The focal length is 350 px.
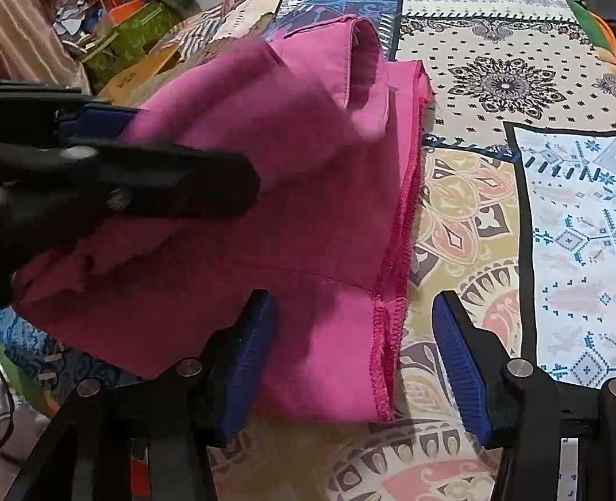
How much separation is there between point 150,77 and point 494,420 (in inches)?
39.17

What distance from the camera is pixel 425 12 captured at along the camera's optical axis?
0.337m

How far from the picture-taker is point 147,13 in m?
1.369

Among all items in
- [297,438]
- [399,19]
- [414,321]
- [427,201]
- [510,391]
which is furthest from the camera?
[399,19]

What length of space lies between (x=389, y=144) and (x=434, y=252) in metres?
0.058

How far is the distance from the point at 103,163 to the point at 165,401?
2.09 inches

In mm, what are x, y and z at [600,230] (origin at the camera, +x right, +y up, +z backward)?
(152, 6, -140)

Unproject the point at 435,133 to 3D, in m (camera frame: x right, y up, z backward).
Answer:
(0.080, 0.074, -0.206)

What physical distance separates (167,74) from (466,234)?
0.621m

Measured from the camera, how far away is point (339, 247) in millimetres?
134

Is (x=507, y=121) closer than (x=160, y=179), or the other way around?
(x=160, y=179)

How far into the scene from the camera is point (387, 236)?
0.451 feet

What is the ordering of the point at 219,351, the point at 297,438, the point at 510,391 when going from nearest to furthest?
the point at 510,391 → the point at 219,351 → the point at 297,438

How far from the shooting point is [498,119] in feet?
0.722

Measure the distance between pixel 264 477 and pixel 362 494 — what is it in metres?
0.033

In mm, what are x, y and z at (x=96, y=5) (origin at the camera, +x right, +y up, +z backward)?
(-1209, 1252, -1327)

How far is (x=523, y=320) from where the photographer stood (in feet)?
0.423

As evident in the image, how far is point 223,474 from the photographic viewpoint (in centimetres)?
10.3

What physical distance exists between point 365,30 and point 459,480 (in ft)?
0.749

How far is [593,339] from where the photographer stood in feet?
0.365

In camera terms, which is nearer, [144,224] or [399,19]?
[144,224]

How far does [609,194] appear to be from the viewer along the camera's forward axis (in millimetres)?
153

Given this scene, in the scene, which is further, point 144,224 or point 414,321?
point 414,321
